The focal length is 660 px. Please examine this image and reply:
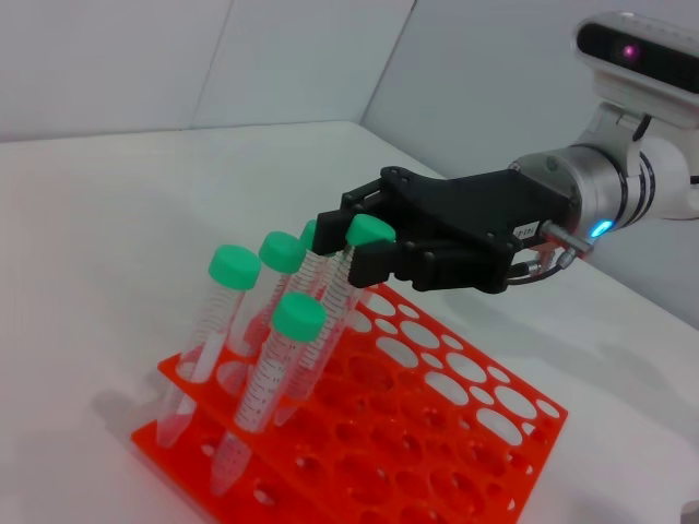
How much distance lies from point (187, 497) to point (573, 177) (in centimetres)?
25.7

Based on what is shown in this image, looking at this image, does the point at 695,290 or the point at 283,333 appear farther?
the point at 695,290

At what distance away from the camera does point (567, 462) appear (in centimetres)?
49.0

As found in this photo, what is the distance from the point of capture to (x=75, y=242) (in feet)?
1.50

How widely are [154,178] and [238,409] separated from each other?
34.0cm

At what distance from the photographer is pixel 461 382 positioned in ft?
1.34

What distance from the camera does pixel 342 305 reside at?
1.020 feet

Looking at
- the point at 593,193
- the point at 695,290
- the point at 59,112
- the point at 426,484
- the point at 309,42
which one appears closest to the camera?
the point at 426,484

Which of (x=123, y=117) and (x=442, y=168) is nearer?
(x=123, y=117)

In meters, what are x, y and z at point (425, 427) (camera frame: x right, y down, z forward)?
(0.045, 0.089, 0.365)

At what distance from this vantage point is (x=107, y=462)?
321 millimetres

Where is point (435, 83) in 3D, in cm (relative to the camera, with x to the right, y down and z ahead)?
(13.8, -27.0, 99.3)

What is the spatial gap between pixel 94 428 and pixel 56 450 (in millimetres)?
23

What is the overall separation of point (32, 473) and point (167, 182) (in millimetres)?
336

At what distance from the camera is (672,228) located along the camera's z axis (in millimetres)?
897

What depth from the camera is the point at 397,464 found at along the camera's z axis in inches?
12.61

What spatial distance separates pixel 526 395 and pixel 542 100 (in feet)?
1.99

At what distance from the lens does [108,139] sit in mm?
612

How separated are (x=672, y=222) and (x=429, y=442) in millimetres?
684

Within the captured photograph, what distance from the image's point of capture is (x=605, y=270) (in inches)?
37.29

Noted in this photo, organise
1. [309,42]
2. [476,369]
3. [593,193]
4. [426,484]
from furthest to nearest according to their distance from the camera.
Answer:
1. [309,42]
2. [476,369]
3. [593,193]
4. [426,484]

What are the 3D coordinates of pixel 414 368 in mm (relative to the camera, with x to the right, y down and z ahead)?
(44, 63, 403)

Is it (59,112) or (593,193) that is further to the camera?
(59,112)
